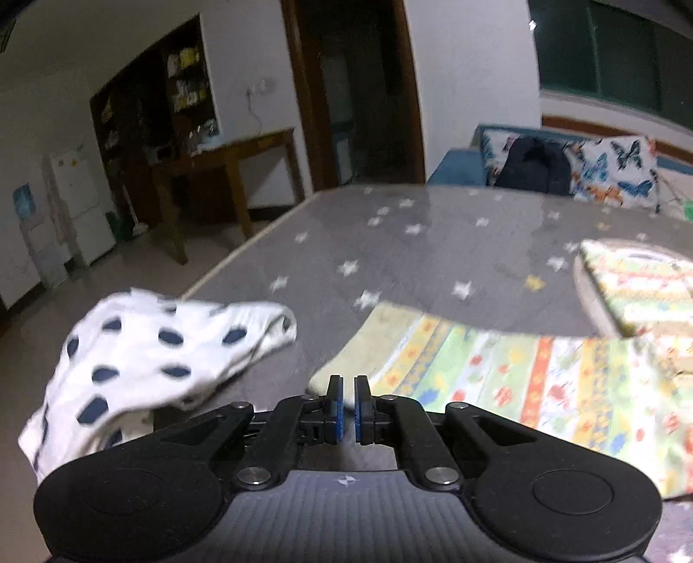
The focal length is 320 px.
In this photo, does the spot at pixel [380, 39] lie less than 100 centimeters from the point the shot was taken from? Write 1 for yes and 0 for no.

0

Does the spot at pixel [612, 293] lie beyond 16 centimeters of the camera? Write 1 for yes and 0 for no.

1

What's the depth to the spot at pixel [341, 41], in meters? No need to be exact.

2.74 meters from the camera.

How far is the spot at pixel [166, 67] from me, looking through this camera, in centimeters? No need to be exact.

It's roughly 209 centimeters from the lens.

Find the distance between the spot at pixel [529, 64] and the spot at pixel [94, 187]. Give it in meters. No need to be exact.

Around 4.42 meters, point to point.

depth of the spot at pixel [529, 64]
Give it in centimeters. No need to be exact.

I'd estimate 129 centimeters.

